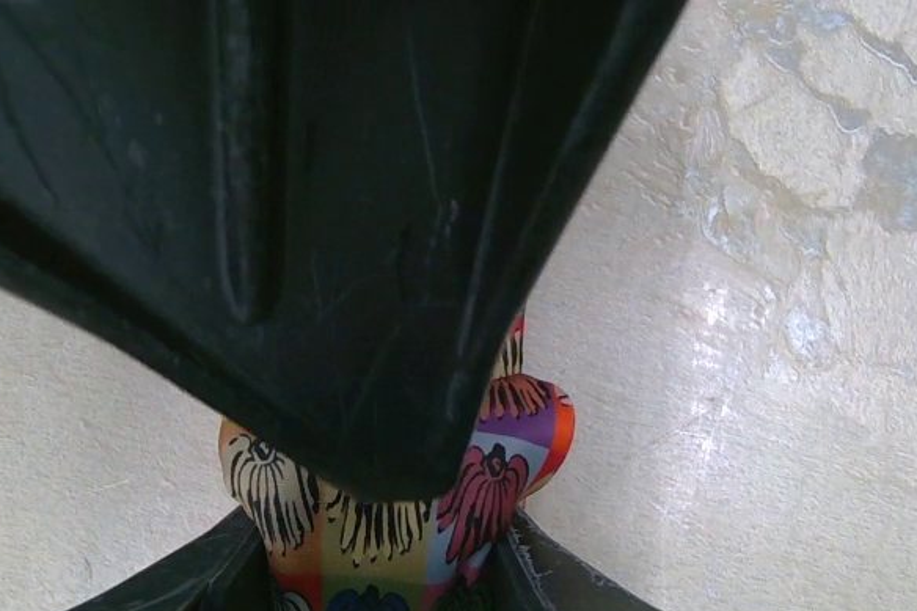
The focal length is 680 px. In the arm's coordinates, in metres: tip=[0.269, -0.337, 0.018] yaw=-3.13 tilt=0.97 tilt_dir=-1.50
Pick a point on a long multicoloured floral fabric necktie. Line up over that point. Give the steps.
Long multicoloured floral fabric necktie: pixel (379, 589)
Spot straight below the gripper: (389, 491)
Offset right in the image ≈ 0.003 m
Offset up in the image ≈ -0.014 m
Image right, in the arm's axes = (cos(yaw), sin(yaw)) = (cos(-3.13), sin(-3.13)) = (-1.000, -0.012)
Image up, in the arm's axes = (-sin(yaw), cos(yaw)) = (0.012, -1.000)
Move = offset right × image right + offset up × image up = 0.003 × (-1.000, -0.012) + (-0.014) × (0.012, -1.000) = (-0.003, 0.014) m
New position = tip + move = (0.269, -0.337) + (-0.003, 0.014) = (0.266, -0.323) m
Length of the move = √((-0.003)² + 0.014²) = 0.014 m
Already lined up (within 0.02 m)? 0.014 < 0.02, so yes
